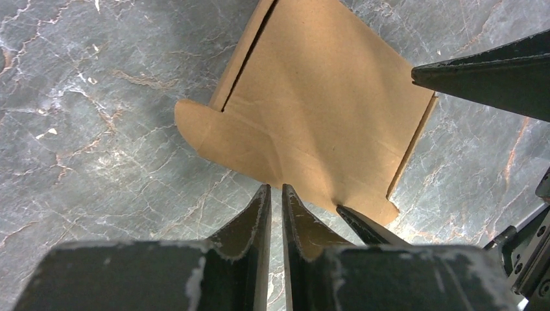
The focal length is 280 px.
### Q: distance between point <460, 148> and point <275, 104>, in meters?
0.195 m

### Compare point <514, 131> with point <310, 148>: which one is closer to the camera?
point <310, 148>

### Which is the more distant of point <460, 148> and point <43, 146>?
point <460, 148>

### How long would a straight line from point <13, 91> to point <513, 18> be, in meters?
0.351 m

